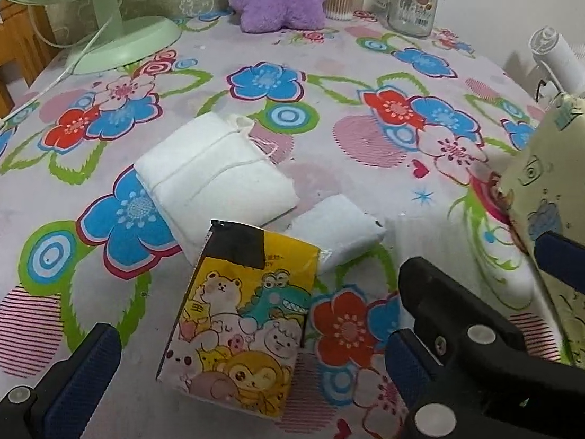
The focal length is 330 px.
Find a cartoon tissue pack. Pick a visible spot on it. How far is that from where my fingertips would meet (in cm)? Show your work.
Where the fingertips would meet: at (250, 319), depth ≈ 13.1 cm
Cartoon tissue pack: at (248, 325), depth ≈ 12.0 cm
Forward = object depth − fingertip depth = 12.0 − 13.1 = -1.1 cm
Right of the fingertips ≈ -0.1 cm
Down from the fingertips ≈ 0.0 cm
Distance = √(forward² + right² + down²) = √((-1.1)² + (-0.1)² + 0.0²) = 1.1 cm
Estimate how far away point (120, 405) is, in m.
0.13
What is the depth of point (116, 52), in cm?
33.7
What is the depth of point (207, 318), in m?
0.12
